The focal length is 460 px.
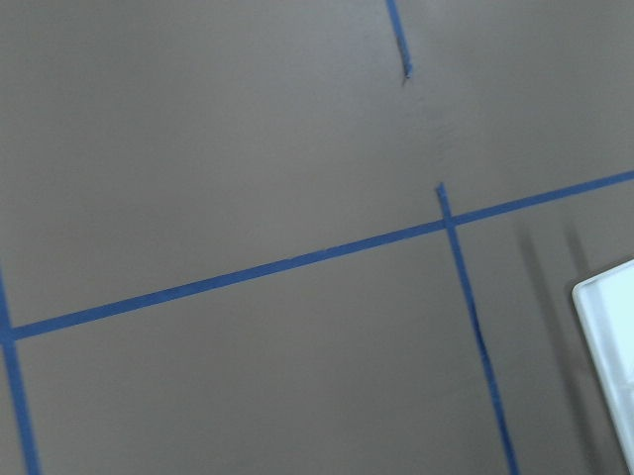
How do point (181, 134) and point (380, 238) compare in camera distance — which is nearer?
point (181, 134)

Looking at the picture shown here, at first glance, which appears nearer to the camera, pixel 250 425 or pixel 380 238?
pixel 250 425

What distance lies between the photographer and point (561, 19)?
1.736ft

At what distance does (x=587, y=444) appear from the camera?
1.561 ft

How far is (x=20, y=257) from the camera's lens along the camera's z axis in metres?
0.366

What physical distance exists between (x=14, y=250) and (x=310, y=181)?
0.828 feet

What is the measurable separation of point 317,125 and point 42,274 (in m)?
0.270

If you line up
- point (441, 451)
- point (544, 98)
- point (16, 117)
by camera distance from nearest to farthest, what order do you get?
point (16, 117), point (441, 451), point (544, 98)

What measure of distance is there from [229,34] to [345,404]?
1.176ft

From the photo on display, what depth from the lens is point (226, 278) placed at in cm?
40.4

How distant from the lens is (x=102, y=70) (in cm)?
39.8

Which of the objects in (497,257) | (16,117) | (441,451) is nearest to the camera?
(16,117)

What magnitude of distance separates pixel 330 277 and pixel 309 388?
10.1 centimetres

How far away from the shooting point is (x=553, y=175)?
0.503 m

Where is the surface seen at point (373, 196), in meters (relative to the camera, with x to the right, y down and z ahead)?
(0.055, -0.043, 0.448)

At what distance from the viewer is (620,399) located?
0.490 metres

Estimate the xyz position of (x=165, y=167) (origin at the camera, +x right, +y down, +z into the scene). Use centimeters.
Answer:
(-13.2, -6.3, 40.2)

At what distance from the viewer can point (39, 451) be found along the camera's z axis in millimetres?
354

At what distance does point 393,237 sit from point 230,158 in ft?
0.563

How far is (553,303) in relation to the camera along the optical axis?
19.10 inches

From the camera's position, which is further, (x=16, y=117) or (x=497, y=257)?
(x=497, y=257)

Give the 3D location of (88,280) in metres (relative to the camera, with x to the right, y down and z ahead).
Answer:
(-0.187, 0.033, 0.376)

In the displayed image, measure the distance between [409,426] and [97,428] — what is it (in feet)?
0.886
